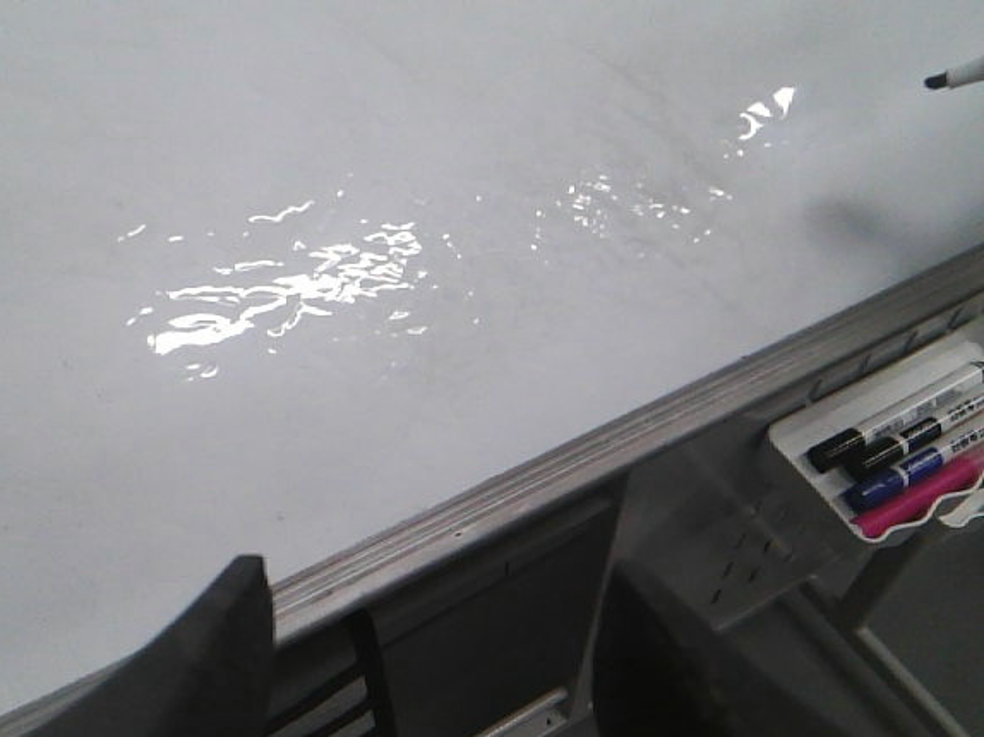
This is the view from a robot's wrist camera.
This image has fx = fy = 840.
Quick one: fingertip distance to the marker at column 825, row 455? About 17.6 inches
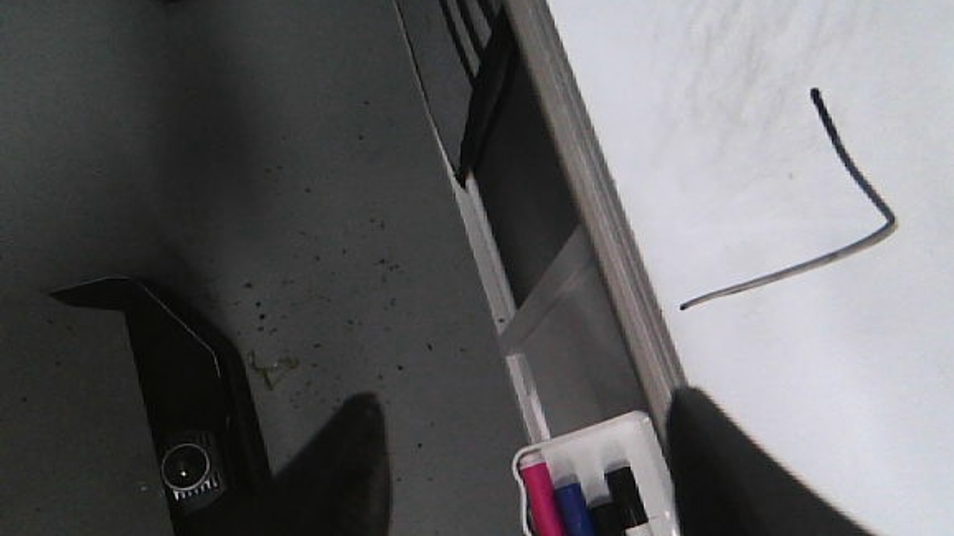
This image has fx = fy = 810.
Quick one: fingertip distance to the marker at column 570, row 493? About 13.8 inches
